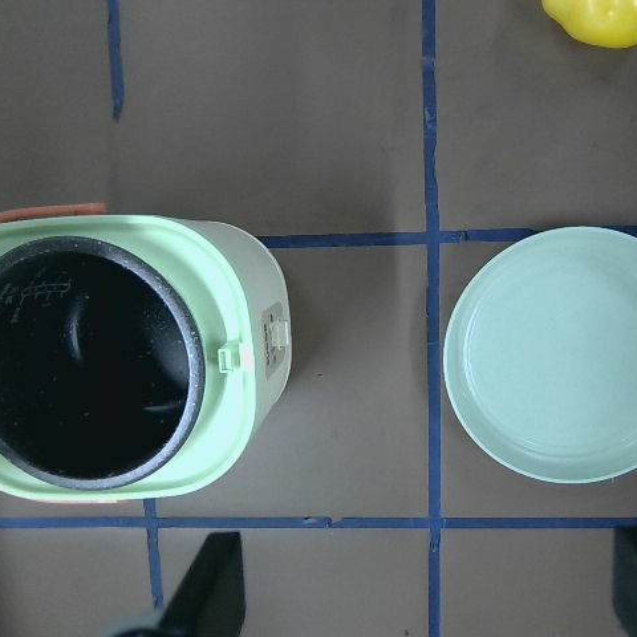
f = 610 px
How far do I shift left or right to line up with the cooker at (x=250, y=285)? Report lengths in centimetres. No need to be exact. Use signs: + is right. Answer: -9
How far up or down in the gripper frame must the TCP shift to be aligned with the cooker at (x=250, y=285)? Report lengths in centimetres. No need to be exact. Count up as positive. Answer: 6
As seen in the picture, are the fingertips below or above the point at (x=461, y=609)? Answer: above
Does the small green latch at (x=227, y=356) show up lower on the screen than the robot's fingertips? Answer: no
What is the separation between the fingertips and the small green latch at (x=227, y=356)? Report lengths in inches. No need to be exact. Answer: 8
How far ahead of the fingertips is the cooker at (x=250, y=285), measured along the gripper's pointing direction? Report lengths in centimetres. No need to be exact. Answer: 21
